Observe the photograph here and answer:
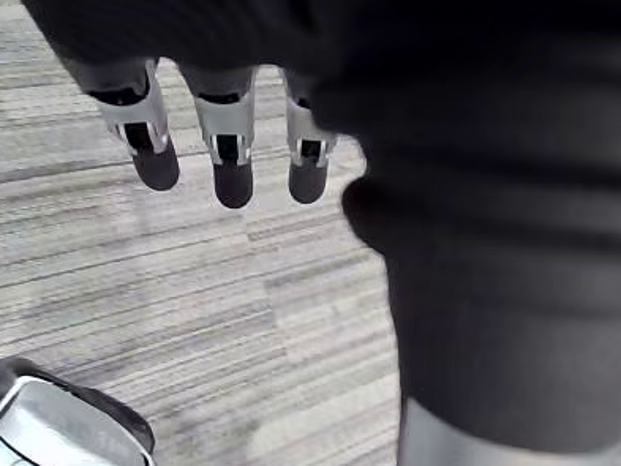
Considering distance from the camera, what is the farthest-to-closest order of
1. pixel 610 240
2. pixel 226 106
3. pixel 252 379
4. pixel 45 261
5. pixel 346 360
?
pixel 346 360 > pixel 252 379 > pixel 45 261 > pixel 226 106 > pixel 610 240

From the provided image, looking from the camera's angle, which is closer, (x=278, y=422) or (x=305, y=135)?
(x=305, y=135)

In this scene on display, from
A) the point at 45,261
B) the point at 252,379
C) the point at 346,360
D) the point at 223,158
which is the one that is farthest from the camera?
the point at 346,360

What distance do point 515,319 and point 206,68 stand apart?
0.057m

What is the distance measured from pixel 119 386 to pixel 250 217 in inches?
10.51

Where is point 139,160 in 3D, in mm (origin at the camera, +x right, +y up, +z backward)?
(-64, 27, -178)

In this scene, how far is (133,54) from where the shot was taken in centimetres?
8.0

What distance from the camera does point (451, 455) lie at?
5.9cm

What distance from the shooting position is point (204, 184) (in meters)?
0.624

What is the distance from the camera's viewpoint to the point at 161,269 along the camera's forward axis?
1.880 ft

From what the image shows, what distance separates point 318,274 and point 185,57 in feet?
1.946

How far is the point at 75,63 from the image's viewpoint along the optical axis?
3.85 inches

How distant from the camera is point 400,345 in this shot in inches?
2.48

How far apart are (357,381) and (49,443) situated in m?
0.491

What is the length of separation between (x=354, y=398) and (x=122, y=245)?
36.5 centimetres

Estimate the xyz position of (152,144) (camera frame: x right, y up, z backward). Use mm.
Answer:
(-55, 30, -164)

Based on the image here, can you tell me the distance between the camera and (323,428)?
60.6cm

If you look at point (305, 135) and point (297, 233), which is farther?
point (297, 233)

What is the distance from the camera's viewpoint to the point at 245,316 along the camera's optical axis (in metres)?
0.602

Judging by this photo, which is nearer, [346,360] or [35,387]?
[35,387]

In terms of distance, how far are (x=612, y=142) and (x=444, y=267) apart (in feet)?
0.060

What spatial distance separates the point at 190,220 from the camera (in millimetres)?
603

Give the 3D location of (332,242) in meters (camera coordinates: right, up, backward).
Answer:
(0.031, -0.016, -0.683)
